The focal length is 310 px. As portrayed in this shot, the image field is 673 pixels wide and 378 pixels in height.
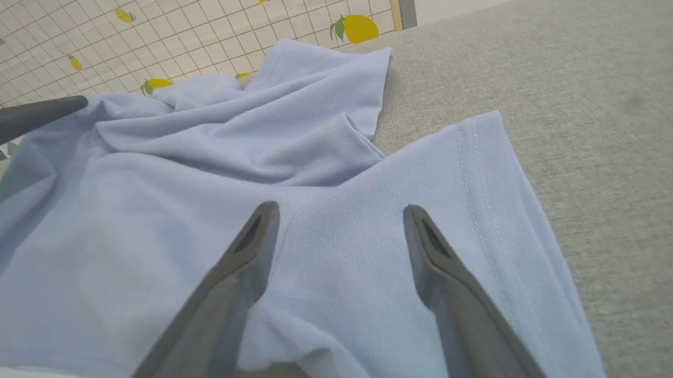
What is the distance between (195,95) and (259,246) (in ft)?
0.806

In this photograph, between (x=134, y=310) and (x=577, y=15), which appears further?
(x=577, y=15)

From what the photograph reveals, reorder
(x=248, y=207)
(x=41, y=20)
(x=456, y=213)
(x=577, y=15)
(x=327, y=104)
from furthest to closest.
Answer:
(x=41, y=20) > (x=577, y=15) > (x=327, y=104) > (x=248, y=207) > (x=456, y=213)

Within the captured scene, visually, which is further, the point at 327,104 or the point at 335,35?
the point at 335,35

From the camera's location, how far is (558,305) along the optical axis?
101 mm

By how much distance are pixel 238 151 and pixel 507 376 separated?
0.170 metres

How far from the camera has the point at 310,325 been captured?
115 mm

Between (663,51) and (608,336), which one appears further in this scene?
(663,51)

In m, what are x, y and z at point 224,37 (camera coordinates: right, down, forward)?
(-0.293, -0.397, 0.801)

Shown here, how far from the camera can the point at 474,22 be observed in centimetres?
27.5

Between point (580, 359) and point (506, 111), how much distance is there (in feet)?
0.412

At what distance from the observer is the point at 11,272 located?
0.175m

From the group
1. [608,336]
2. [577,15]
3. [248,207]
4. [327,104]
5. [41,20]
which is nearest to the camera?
[608,336]

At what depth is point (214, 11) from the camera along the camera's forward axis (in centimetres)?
75.3

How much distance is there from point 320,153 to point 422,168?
54 mm

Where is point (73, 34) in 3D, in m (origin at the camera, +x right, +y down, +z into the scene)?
(-0.710, -0.418, 0.793)

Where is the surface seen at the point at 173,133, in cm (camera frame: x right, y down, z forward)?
(-11.2, -3.8, 21.1)

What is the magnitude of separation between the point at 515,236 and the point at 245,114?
166mm

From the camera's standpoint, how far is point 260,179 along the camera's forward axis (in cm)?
17.5

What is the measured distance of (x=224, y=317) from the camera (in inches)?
2.64

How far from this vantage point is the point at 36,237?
19.4cm

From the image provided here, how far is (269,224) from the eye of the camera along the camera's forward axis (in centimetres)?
9.4

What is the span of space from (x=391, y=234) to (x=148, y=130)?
20.9 cm
